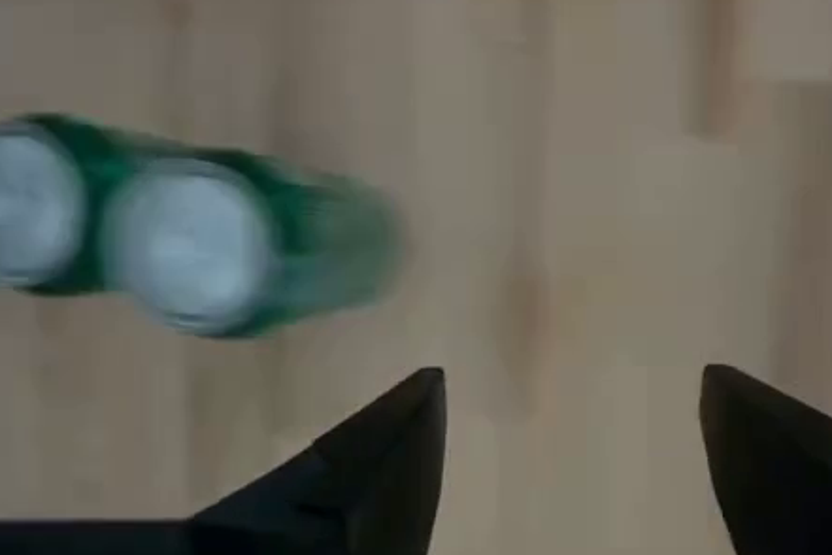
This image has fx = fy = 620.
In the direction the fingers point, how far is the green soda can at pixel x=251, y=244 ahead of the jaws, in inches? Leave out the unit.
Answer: 3.5
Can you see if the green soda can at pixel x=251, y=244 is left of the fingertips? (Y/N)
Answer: Y
